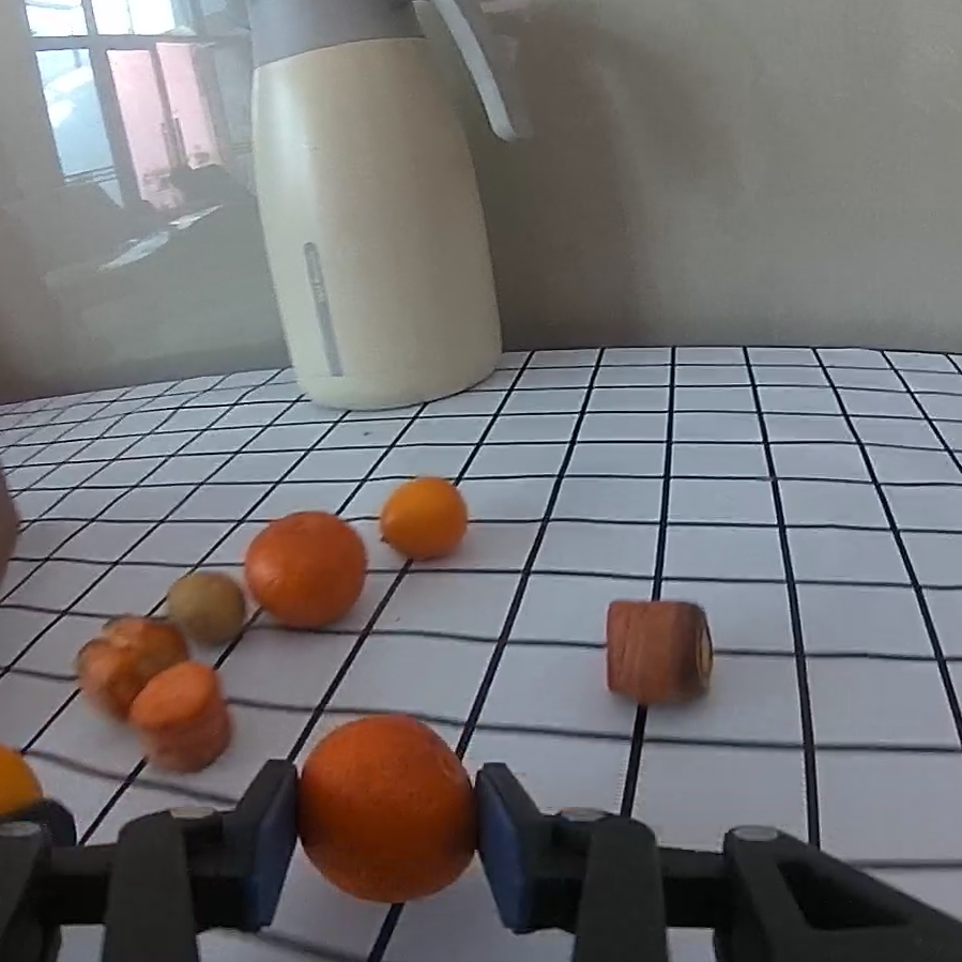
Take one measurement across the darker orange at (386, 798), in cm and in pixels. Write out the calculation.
True size ≈ 3.2 cm
Edge pixels: (386, 714), (386, 902)
Size in the image = 902 - 714 = 188 px
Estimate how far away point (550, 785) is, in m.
0.198
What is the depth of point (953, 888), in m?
0.138
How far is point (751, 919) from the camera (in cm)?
7.2
